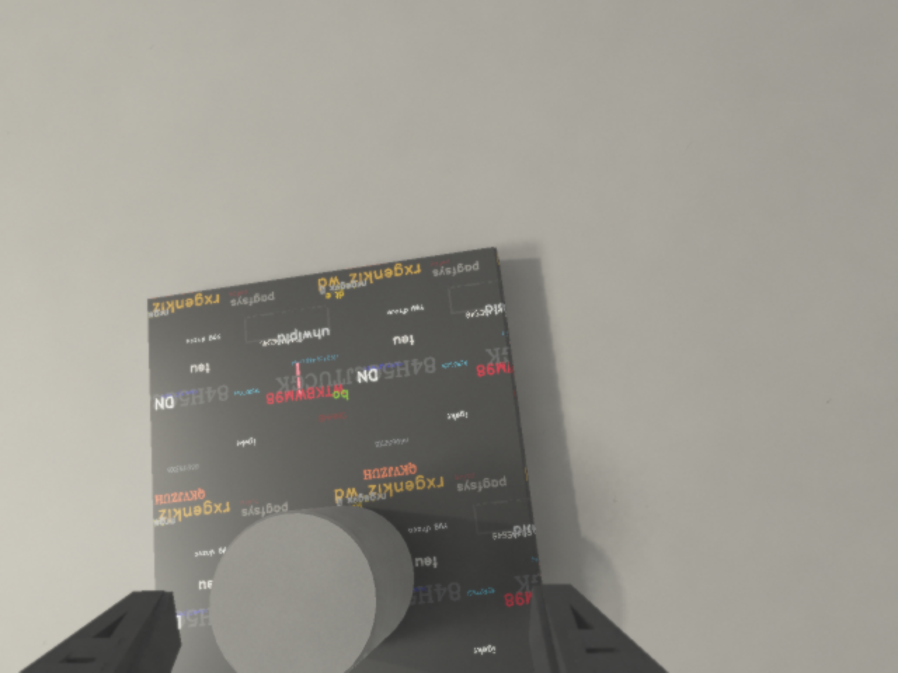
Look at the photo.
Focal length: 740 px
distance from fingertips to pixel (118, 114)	30.2 centimeters.
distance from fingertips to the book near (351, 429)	16.8 centimeters.
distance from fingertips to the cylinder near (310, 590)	10.9 centimeters.
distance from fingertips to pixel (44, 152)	31.3 centimeters.
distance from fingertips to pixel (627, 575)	18.5 centimeters.
